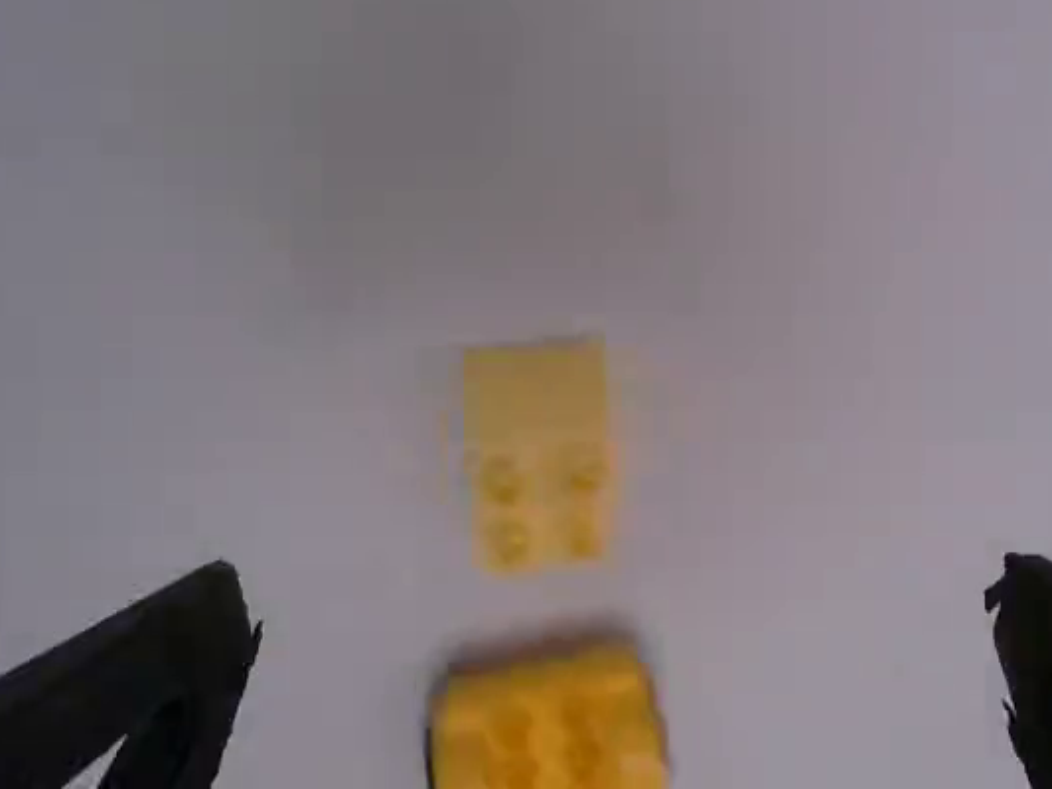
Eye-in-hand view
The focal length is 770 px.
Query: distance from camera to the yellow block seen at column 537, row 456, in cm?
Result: Maybe 16.7cm.
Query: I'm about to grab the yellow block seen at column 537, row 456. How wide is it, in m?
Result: Somewhere near 0.033m.
